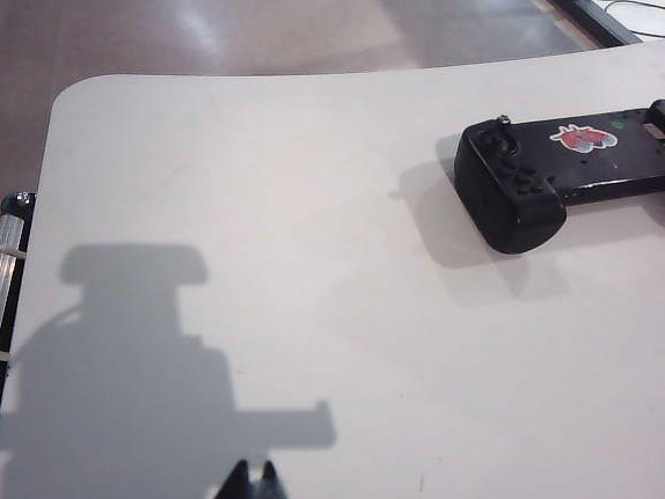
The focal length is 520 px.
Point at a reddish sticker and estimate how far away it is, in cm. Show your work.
Pixel: (581, 139)
Edges: (556, 133), (615, 145)
Size in the image = √((615 − 556)² + (145 − 133)²) = 60 px
Real size ≈ 4.4 cm
Depth = focal length × real size / size in the image = 520 × 4.4 / 60 = 38.1 cm
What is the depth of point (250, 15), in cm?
207.2
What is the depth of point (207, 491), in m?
0.265
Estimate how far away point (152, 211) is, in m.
0.387
